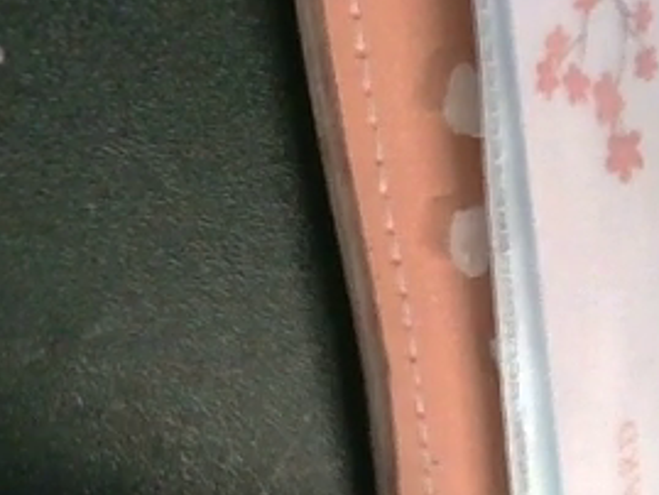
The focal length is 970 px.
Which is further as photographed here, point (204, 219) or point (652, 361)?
point (652, 361)

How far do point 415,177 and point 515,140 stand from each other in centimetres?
1.1

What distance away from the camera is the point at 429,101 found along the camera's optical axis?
86 millimetres

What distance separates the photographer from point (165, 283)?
0.261 feet

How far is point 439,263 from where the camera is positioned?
3.47 inches

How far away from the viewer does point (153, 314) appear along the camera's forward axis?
7.9 centimetres

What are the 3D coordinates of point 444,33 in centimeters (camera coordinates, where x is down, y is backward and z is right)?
(-1.8, -8.6, 1.0)

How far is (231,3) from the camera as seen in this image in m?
0.081

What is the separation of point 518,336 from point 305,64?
0.032 meters

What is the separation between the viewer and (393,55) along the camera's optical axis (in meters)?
0.084

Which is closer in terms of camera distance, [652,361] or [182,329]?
[182,329]

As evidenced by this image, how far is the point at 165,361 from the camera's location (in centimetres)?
8.0

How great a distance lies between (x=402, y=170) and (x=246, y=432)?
0.087 ft

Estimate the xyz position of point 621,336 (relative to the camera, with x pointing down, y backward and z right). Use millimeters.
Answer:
(10, -102, 32)

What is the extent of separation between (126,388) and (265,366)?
0.013 meters

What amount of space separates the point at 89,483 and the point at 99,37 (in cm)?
3.4

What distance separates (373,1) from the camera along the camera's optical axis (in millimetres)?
83

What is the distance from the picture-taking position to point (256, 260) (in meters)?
0.084

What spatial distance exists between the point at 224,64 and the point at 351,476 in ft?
0.129

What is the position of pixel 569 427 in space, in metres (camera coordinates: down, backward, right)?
(0.019, -0.098, 0.025)
